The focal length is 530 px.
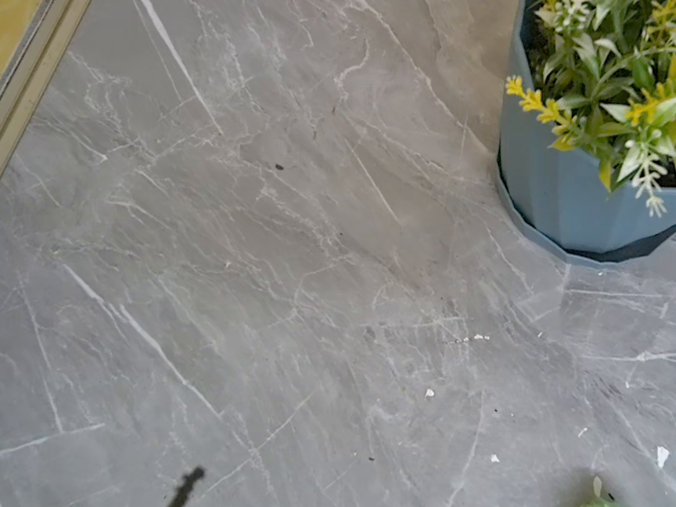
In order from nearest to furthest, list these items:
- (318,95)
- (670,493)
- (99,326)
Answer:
(670,493) < (99,326) < (318,95)

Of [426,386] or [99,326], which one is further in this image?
[99,326]

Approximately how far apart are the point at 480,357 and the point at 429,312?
3.9 cm

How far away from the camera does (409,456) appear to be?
0.944 feet

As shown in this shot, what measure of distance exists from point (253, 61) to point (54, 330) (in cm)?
19.5

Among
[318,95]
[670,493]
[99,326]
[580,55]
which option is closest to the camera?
[580,55]

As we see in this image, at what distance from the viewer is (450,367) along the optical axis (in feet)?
0.983

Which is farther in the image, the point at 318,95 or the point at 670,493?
the point at 318,95

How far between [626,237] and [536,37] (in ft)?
0.366

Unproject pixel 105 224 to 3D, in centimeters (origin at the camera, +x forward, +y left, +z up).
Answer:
(35.0, 13.1, 1.6)

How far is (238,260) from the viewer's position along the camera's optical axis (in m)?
0.334

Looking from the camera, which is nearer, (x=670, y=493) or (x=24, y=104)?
(x=670, y=493)

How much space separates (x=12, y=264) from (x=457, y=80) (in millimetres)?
290

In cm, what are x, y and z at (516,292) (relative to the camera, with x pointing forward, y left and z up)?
(30.9, -11.1, -2.2)

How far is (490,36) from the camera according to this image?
1.212 ft

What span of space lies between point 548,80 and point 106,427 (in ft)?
0.923

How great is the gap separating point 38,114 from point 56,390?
163 mm

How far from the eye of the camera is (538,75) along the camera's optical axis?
22.5 cm

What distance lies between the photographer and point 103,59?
0.387m

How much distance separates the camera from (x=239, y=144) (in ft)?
1.174

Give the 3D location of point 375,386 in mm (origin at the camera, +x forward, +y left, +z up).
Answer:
(302, -24, -71)

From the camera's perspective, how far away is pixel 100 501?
30.1 cm

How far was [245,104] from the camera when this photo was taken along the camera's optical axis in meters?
0.367
